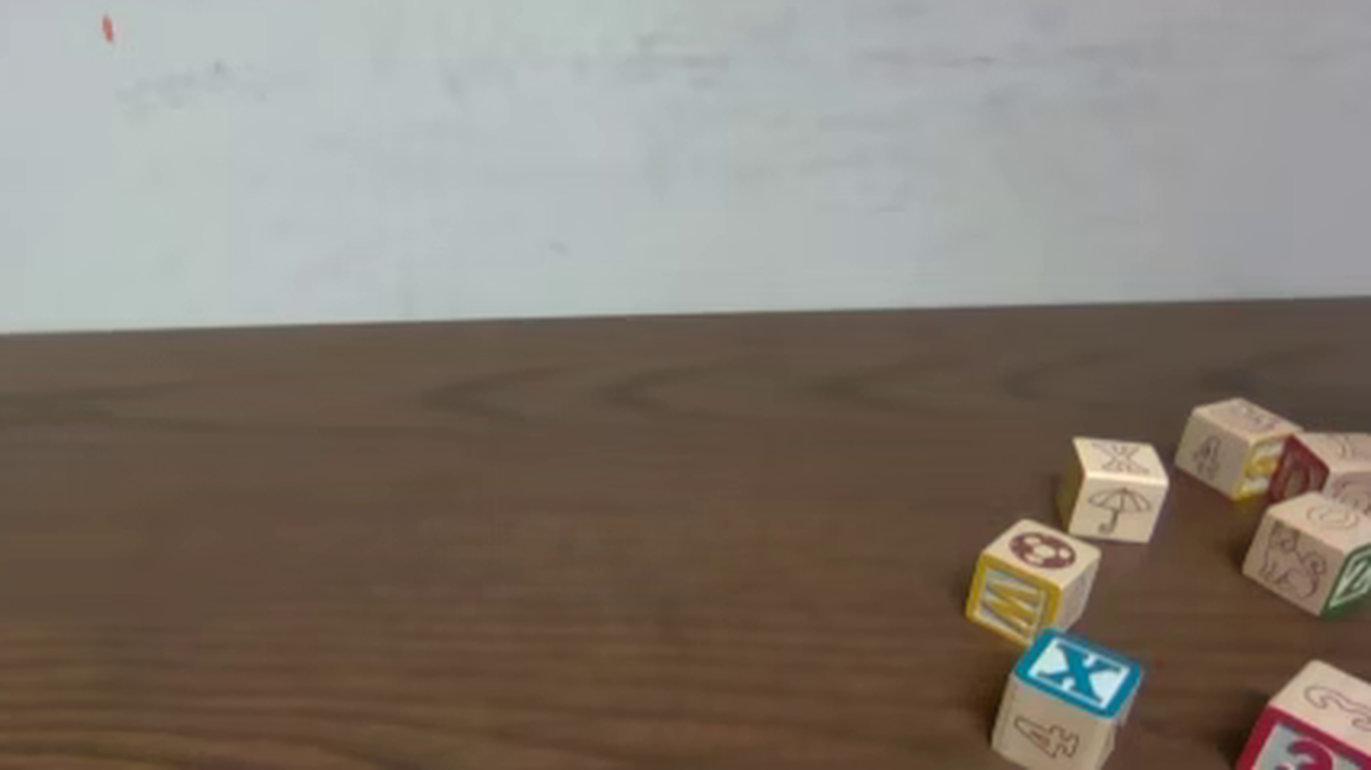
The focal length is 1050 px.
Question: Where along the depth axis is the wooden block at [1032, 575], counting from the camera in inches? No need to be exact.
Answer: ~14 inches.

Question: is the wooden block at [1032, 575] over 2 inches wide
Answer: No.

